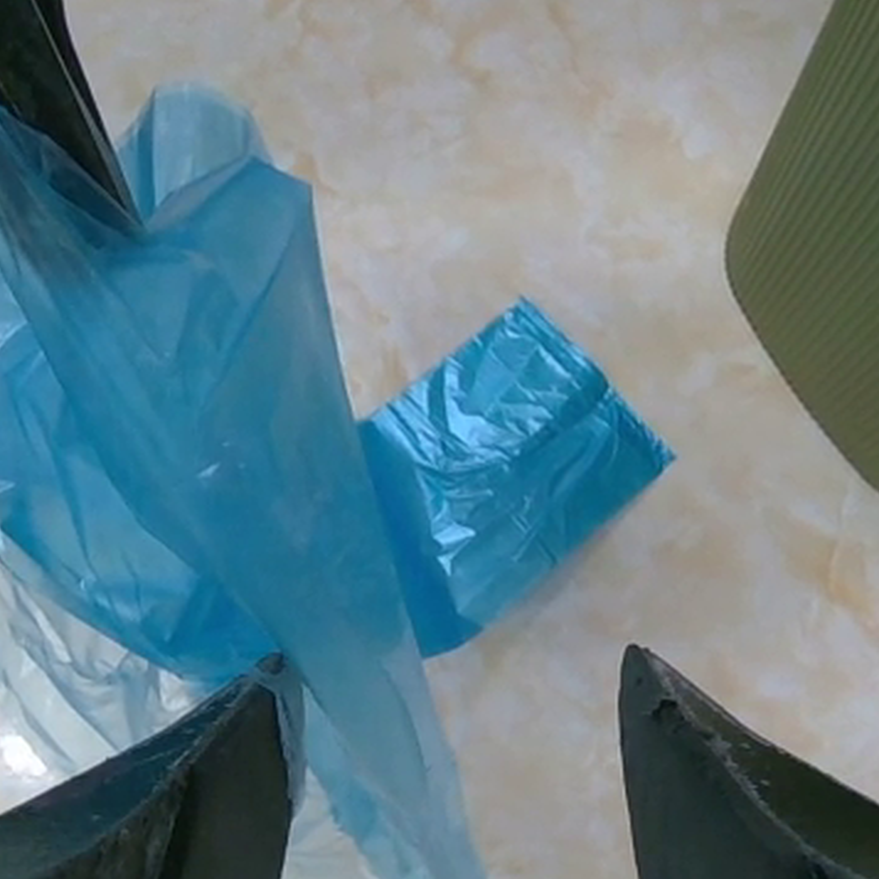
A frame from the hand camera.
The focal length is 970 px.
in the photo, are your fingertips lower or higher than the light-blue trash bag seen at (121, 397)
lower
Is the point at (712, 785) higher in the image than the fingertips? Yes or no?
no
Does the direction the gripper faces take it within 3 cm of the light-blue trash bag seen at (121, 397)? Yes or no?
no
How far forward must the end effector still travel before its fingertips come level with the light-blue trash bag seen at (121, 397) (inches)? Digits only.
0.4
